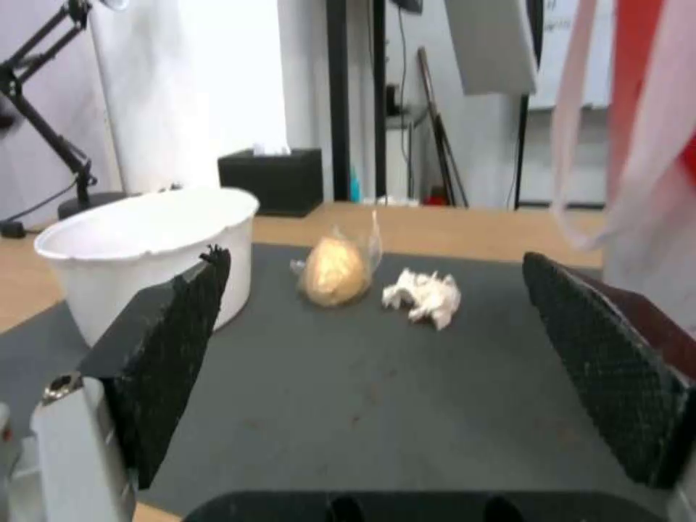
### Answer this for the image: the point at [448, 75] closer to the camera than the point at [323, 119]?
No

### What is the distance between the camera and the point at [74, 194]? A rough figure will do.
Estimated at 1056 mm.

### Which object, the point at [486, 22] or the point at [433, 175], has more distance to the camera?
I think the point at [433, 175].

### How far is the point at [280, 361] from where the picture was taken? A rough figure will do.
Depth: 367 mm.

